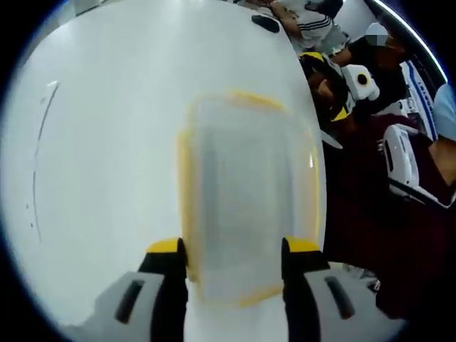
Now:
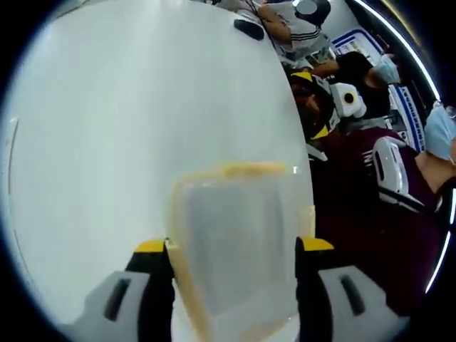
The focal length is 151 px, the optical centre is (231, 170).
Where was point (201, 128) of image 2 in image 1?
[224, 92]
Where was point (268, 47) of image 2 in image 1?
[284, 39]
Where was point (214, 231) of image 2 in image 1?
[228, 177]
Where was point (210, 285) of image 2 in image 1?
[217, 235]
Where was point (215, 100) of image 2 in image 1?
[236, 74]
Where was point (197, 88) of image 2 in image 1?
[221, 64]
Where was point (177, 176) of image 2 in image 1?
[200, 124]
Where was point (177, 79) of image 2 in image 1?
[204, 57]
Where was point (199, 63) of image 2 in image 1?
[223, 47]
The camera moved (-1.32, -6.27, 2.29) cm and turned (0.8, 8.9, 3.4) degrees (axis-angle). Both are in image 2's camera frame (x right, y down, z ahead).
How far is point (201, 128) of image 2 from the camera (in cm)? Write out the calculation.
Same point in image 1: (224, 92)
Lens distortion: too large to triangulate
Estimated depth ≈ 18.6 cm
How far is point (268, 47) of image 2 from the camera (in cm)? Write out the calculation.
Same point in image 1: (284, 39)
Lens distortion: too large to triangulate
Estimated depth ≈ 32.6 cm
